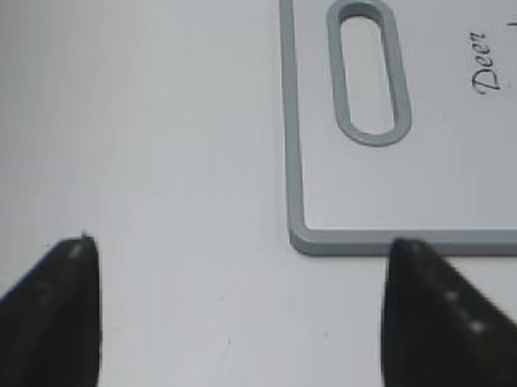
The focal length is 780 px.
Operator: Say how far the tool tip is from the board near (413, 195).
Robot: 11.5 inches.
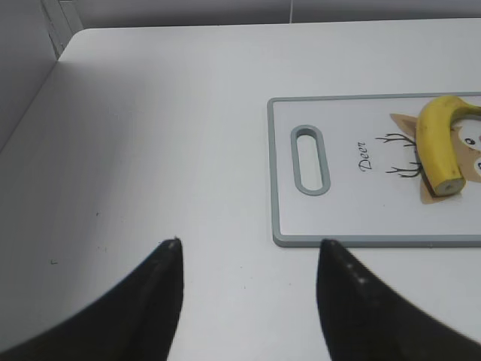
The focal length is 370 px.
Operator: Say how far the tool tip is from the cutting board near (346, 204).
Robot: 12.1 inches.
